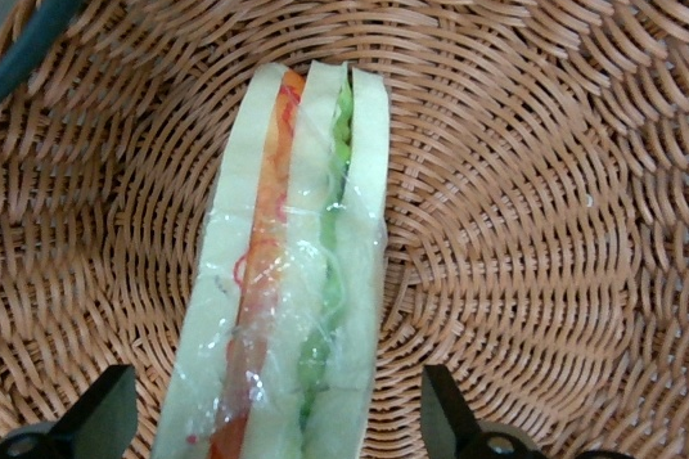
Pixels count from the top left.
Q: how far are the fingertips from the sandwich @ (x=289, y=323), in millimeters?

49

